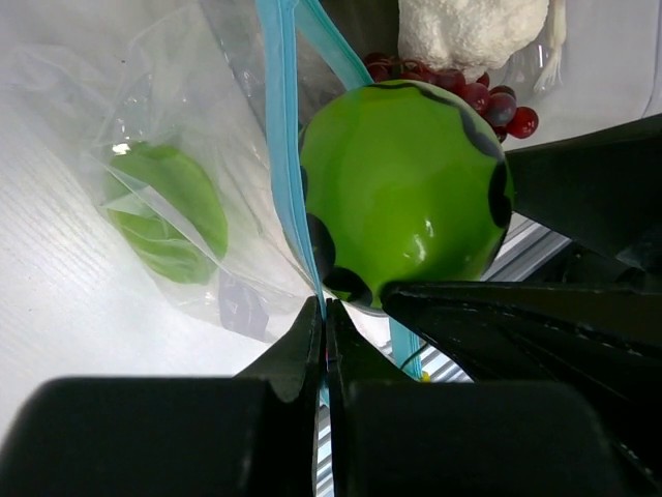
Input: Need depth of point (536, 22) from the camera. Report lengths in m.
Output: About 0.239 m from the camera.
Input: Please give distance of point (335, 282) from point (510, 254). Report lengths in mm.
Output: Best guess: 367 mm.
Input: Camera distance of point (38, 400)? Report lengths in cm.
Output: Approximately 3.2 cm.
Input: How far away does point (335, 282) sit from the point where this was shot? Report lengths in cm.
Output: The depth is 13.0 cm.
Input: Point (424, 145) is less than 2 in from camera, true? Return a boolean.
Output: false
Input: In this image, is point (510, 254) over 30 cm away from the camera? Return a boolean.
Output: true
